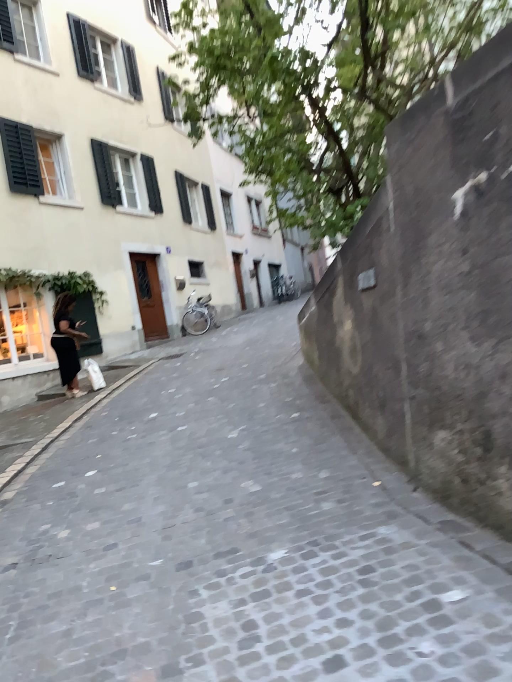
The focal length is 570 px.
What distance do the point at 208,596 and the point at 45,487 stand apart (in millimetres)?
2817

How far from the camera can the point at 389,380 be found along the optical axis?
371 cm

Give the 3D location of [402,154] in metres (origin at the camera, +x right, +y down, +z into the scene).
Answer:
(0.82, -0.99, 3.15)

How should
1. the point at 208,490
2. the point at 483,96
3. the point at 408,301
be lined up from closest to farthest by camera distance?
the point at 483,96
the point at 408,301
the point at 208,490

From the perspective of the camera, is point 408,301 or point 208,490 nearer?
point 408,301

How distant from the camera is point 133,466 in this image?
192 inches

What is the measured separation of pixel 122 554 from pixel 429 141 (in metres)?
2.79

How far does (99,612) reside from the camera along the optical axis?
265 cm

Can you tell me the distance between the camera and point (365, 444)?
4.28 metres

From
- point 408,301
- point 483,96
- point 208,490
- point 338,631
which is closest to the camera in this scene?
point 338,631

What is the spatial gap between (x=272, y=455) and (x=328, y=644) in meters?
2.37

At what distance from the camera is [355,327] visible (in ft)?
15.0

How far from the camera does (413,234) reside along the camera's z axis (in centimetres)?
314

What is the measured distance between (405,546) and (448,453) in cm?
55

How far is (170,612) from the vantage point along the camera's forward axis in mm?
2510

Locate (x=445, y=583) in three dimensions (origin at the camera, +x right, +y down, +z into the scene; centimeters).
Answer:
(77, 102, 231)

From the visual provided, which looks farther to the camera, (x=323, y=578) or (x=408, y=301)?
(x=408, y=301)

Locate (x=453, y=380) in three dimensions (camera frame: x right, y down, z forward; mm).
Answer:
(1000, 239, 2859)

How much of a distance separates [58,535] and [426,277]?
284 centimetres

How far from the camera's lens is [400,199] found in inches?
127

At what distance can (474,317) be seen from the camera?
8.71 ft

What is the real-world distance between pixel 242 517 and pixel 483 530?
1.38m
